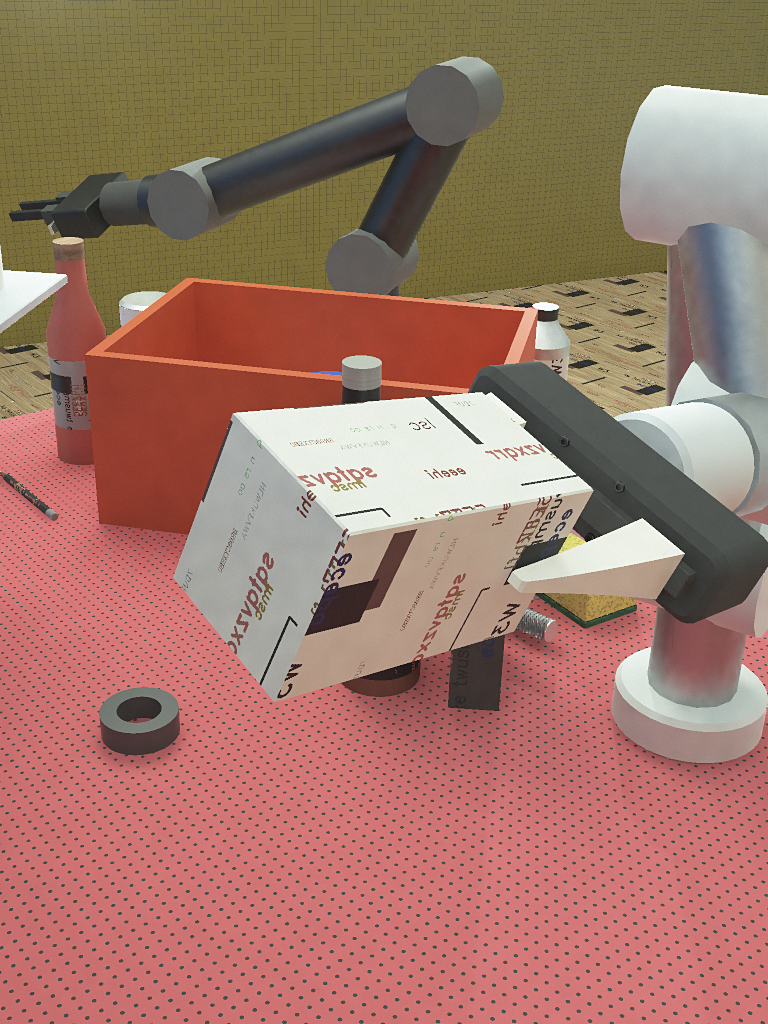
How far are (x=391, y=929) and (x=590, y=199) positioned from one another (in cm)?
405.9

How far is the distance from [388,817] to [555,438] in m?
0.36

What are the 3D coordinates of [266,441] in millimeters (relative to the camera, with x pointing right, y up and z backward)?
(-39, 23, -411)

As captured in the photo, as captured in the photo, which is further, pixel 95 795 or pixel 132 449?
pixel 132 449

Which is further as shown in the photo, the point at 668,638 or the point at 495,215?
the point at 495,215

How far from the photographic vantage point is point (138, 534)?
3.839 feet

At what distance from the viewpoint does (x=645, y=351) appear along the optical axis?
3.90 meters

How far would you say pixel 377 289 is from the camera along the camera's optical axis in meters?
1.54

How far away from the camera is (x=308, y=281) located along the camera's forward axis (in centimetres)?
413.3

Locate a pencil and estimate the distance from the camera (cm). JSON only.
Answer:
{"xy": [30, 496], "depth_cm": 121.9}

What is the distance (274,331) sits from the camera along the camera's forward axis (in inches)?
52.42

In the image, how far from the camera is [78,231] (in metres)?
1.66

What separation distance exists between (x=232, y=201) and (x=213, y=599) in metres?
1.21

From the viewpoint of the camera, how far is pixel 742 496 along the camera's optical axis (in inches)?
24.05

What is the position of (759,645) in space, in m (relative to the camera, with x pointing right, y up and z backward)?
(0.310, -0.110, -1.023)

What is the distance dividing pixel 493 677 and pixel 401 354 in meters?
0.49

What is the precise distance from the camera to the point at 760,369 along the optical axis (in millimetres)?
647
